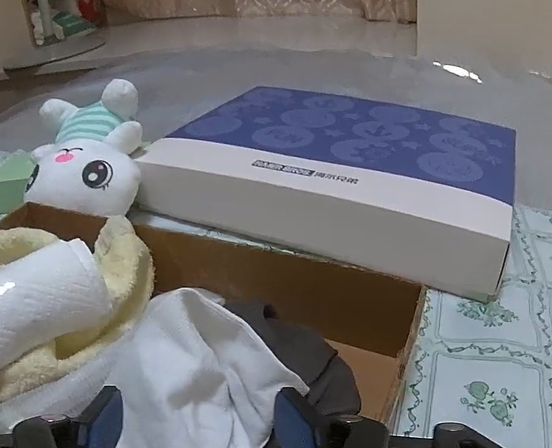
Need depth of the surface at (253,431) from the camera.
About 20.3 cm.
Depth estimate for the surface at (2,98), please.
About 149.4 cm.
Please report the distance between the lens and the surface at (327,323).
About 30.6 cm.
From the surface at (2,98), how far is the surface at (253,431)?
About 171.9 cm.
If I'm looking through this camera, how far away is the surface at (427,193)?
About 36.6 cm.
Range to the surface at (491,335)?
About 30.7 cm.
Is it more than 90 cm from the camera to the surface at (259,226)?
No.
